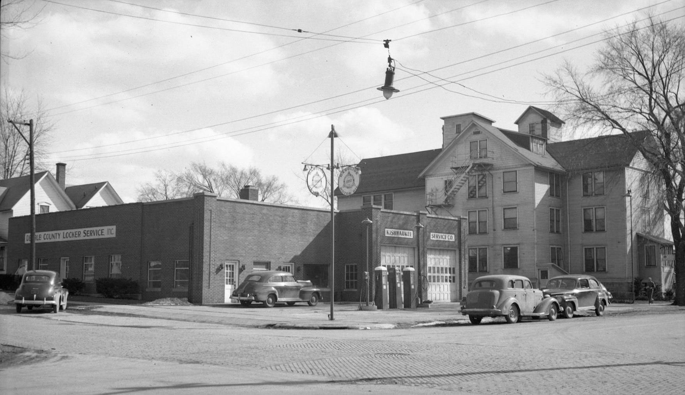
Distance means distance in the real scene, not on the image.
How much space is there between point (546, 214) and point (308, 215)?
72.8ft

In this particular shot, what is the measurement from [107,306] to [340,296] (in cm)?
1371

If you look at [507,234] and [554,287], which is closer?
[554,287]

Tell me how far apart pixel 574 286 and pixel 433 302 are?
1450 centimetres

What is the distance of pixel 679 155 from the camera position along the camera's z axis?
125ft

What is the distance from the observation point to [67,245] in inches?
1577

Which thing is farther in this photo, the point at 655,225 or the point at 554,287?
the point at 655,225

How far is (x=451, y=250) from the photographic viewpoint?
146ft

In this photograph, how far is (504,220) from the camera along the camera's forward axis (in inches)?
2064

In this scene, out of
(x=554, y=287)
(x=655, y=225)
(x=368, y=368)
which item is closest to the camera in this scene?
(x=368, y=368)

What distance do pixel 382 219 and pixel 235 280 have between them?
954cm

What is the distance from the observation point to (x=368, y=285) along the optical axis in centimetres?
3128

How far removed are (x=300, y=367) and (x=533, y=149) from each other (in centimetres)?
4679

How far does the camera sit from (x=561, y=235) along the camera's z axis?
176ft

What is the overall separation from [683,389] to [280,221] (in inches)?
1108

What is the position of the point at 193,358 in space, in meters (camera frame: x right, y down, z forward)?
(-2.86, 3.10, 13.05)

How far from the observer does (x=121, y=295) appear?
35.3 metres

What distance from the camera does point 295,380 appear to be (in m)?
10.4

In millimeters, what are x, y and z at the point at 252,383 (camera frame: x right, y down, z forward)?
(-1315, 2723, 9883)

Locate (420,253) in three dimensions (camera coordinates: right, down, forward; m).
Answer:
(4.76, 3.40, 41.09)

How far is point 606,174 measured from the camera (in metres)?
51.8

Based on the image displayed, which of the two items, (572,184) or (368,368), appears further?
(572,184)

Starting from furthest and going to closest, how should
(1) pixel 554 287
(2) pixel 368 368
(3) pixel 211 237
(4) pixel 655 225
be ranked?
(4) pixel 655 225 > (3) pixel 211 237 > (1) pixel 554 287 > (2) pixel 368 368
